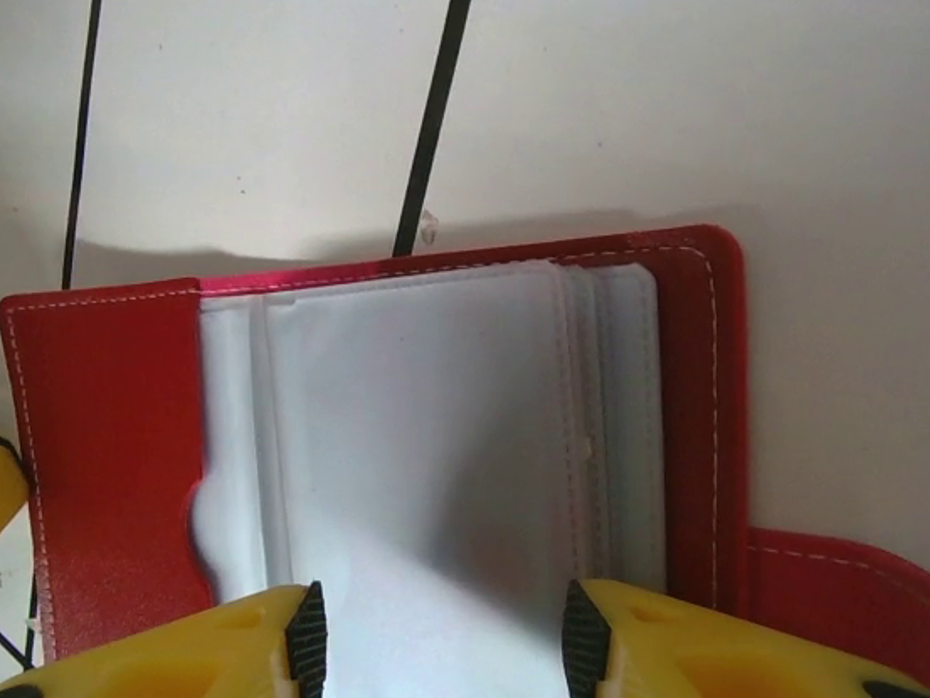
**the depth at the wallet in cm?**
about 10.1cm

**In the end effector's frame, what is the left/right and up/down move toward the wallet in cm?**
left 0.1cm; up 1.8cm

